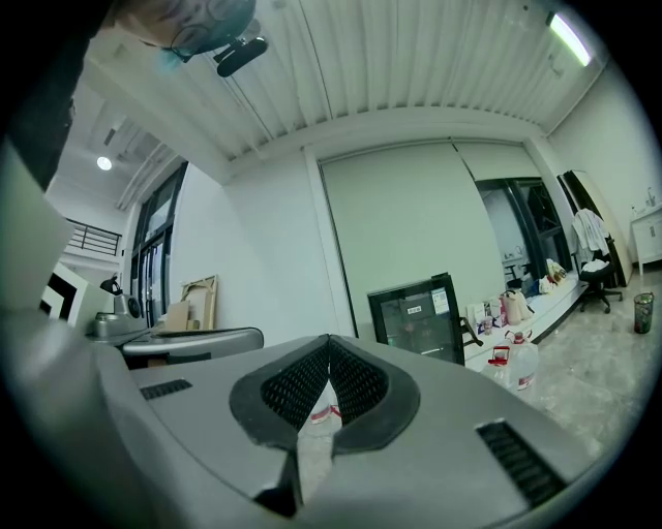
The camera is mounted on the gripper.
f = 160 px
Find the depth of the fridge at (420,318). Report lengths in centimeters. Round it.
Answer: 61 cm
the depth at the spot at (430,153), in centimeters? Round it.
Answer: 150 cm
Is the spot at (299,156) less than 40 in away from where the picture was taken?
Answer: No
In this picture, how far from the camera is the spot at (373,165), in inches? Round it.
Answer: 63 in
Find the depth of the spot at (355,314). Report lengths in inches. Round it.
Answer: 53 in
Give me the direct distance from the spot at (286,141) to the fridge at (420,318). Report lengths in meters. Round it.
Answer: 2.16 m
